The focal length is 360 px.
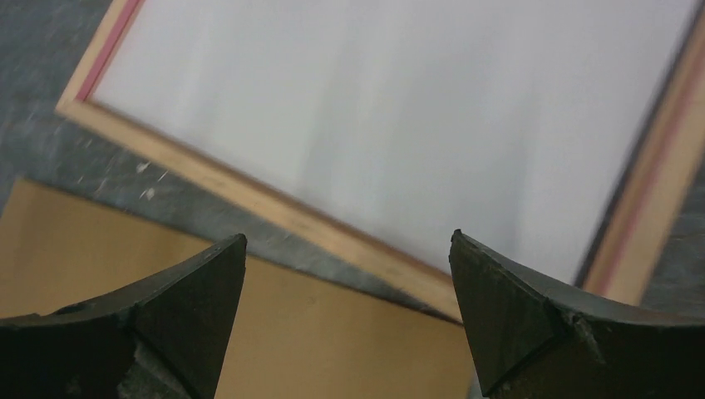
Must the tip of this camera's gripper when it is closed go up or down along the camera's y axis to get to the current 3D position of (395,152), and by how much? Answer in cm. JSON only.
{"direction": "up", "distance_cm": 5.0}

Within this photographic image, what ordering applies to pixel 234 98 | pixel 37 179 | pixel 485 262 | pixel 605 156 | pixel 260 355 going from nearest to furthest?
pixel 485 262 → pixel 605 156 → pixel 260 355 → pixel 234 98 → pixel 37 179

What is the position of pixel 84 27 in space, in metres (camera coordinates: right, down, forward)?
(-0.254, -0.166, 0.340)

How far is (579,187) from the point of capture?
0.220 metres

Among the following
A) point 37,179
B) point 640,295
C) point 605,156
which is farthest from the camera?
point 37,179

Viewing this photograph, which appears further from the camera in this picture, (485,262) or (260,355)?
(260,355)

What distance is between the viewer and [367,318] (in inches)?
9.19

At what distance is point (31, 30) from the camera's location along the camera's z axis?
0.356 metres

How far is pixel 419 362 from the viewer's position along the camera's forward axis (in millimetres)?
223

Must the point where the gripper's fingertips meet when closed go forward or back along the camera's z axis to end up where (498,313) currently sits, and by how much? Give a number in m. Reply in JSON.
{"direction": "back", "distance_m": 0.050}

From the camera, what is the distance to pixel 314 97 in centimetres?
26.8

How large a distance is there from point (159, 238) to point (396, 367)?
20.0 centimetres

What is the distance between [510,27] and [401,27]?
0.075 meters

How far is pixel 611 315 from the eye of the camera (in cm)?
6.5

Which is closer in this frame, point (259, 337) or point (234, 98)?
point (259, 337)

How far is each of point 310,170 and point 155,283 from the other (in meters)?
0.174

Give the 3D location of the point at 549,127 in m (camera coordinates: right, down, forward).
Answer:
(0.128, -0.047, 0.230)

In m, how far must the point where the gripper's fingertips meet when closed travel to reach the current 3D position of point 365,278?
0.098

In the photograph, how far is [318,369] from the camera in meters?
0.234

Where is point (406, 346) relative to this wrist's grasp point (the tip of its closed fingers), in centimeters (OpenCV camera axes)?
(3.7, 7.5, 7.6)

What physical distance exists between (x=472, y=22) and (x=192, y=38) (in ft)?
0.739

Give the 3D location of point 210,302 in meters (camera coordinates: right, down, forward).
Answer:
(-0.043, 0.031, 0.110)

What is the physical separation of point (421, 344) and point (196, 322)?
16.1cm

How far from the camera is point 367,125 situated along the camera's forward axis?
0.843ft

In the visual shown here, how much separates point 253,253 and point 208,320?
0.508ft

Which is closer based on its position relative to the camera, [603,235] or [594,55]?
[603,235]

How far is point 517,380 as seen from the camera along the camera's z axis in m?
0.089
